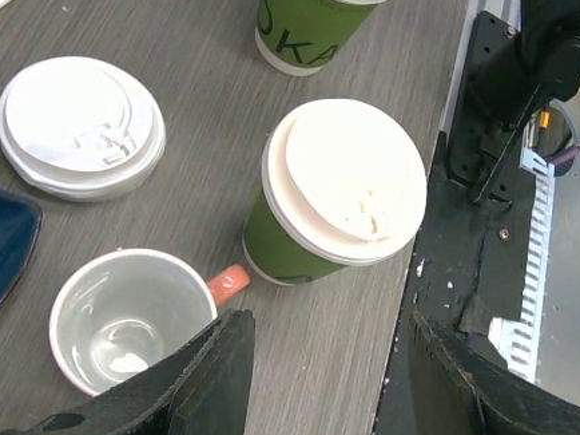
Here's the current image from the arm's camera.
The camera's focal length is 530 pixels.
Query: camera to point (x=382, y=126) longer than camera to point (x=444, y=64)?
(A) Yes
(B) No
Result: B
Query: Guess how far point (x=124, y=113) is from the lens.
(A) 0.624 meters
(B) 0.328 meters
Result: B
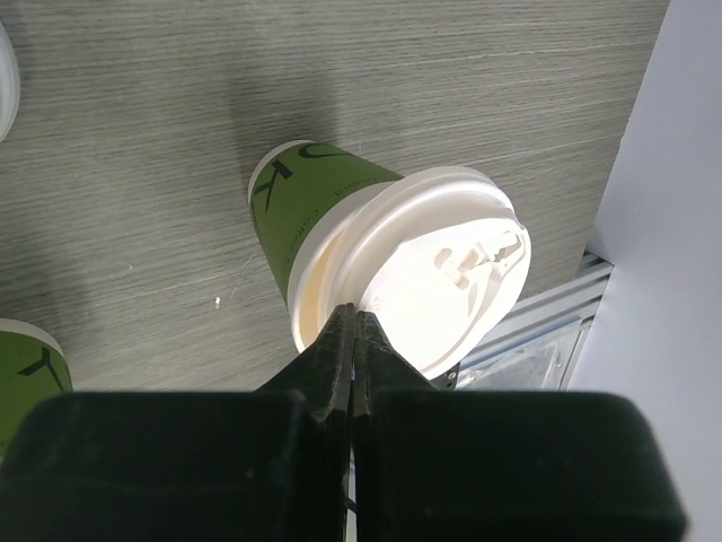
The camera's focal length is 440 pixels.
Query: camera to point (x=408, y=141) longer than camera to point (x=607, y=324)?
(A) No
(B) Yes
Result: A
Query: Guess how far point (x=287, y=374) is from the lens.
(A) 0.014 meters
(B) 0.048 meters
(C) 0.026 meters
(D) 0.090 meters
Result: D
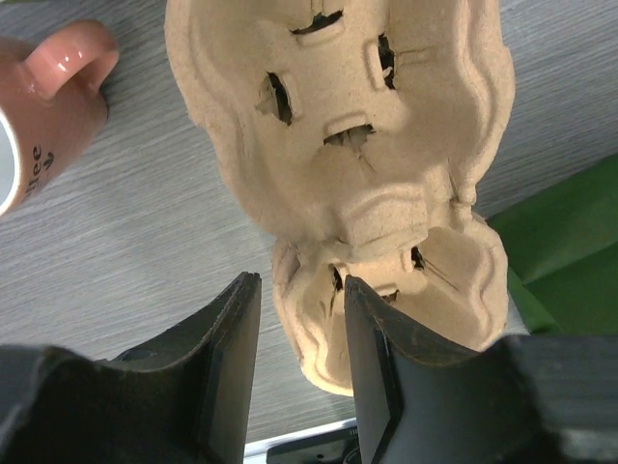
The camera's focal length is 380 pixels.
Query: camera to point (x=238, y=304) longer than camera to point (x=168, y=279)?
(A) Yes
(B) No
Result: B
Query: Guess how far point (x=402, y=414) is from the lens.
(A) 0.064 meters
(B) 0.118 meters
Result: A
